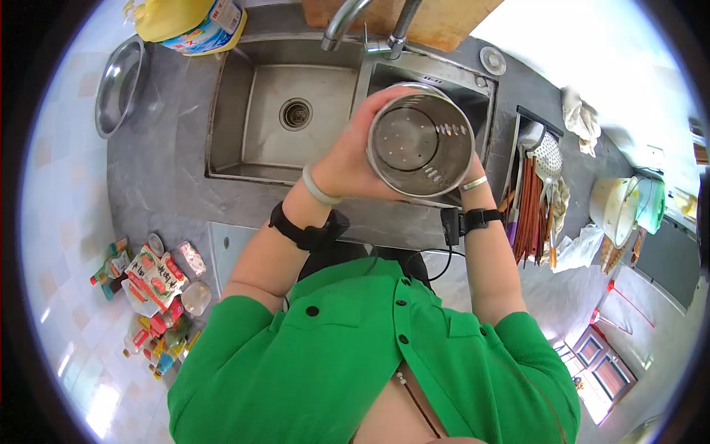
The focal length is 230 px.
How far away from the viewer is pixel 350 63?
23.61 inches

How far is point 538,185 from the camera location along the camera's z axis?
1.502ft

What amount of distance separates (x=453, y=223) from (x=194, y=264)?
71.7cm

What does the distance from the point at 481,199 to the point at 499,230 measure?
64 mm

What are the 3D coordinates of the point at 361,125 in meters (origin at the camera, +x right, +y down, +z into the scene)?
(-0.007, -0.092, 0.198)

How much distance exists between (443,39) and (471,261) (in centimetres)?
48.4

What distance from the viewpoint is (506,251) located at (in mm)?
332

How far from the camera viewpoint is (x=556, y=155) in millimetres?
426

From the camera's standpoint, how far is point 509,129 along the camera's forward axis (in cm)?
48.4

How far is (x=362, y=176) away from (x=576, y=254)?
100.9 centimetres

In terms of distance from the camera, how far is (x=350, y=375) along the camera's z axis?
0.159 meters

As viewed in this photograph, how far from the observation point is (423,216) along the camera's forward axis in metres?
0.549

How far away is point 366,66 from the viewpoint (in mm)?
432

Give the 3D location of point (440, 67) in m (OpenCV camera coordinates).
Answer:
(0.177, -0.389, 0.445)

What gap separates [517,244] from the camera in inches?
19.93

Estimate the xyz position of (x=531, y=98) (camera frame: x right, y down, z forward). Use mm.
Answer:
(469, -363, 455)

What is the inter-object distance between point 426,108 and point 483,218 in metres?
0.203

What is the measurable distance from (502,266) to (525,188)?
273mm
